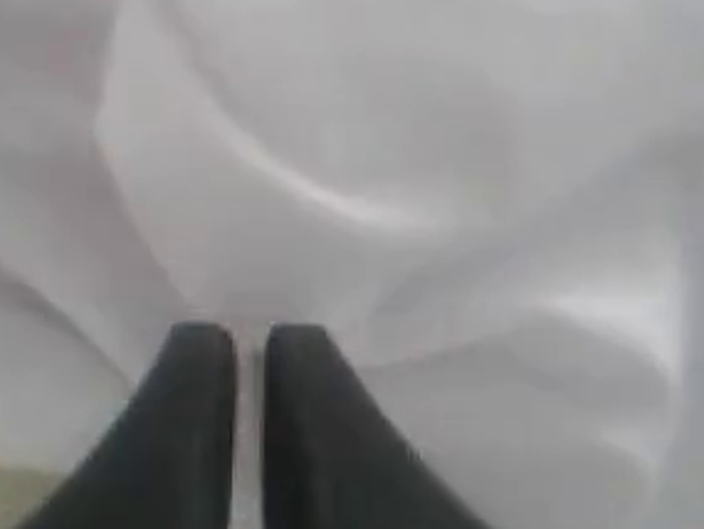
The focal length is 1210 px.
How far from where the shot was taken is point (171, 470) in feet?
0.29

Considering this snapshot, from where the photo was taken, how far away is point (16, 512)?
179 millimetres

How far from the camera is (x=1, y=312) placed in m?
0.17

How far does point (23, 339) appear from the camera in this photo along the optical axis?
0.17m

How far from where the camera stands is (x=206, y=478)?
0.09 metres

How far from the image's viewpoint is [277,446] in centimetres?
10.2

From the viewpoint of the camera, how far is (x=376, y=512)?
0.272ft

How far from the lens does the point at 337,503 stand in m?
0.08
